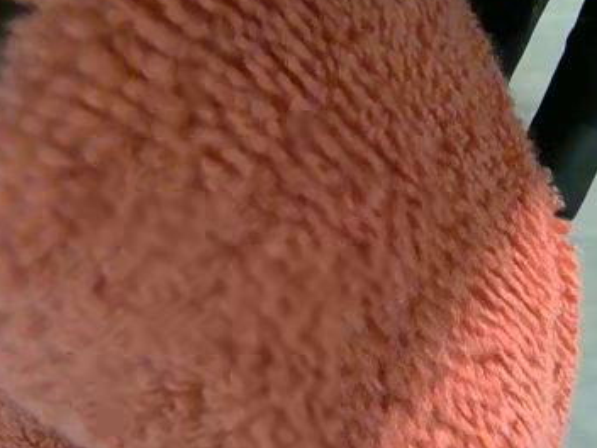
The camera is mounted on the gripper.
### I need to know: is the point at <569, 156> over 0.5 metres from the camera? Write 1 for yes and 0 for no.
0

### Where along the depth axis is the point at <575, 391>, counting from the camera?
approx. 0.496 metres

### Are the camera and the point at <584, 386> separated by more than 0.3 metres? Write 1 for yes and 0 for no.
1

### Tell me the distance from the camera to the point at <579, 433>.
approx. 0.489 metres

